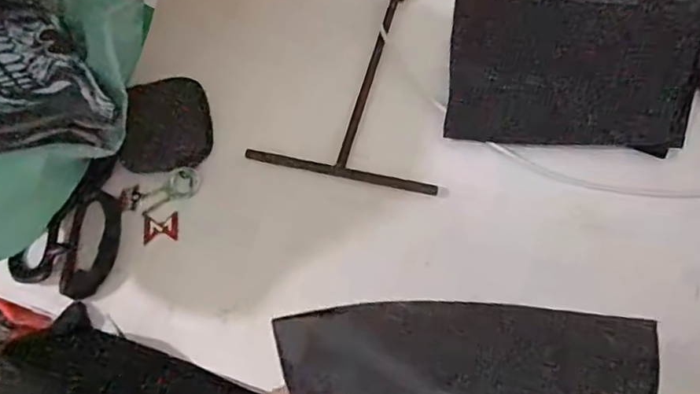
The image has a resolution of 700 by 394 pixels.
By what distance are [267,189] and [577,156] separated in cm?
28.5

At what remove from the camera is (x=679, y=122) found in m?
0.526

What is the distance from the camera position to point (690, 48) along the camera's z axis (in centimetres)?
55.4

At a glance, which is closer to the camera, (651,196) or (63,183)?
(63,183)

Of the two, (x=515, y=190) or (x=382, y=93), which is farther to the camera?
(x=382, y=93)

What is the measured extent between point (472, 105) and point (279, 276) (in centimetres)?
24.6

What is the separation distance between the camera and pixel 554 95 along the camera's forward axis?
0.541 meters

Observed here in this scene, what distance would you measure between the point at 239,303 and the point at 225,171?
129mm

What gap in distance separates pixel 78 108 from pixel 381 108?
0.897ft

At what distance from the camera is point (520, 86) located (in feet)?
1.791

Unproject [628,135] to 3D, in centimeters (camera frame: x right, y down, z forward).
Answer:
(25.8, -5.8, 51.9)

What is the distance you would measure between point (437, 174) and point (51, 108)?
0.334m

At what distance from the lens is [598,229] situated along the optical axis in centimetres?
47.6

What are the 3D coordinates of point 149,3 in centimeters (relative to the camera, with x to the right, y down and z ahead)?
(-17.3, -16.8, 47.1)

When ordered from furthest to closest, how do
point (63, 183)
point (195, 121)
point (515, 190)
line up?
point (195, 121)
point (515, 190)
point (63, 183)

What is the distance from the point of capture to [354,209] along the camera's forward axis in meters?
0.498

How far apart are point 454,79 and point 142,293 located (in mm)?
351

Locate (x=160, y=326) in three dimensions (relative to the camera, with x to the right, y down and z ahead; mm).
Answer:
(-153, 104, 457)

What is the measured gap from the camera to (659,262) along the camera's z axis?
46.9 centimetres

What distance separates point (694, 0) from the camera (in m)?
0.577

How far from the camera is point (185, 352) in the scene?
44.8 cm

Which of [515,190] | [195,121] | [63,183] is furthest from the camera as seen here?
[195,121]
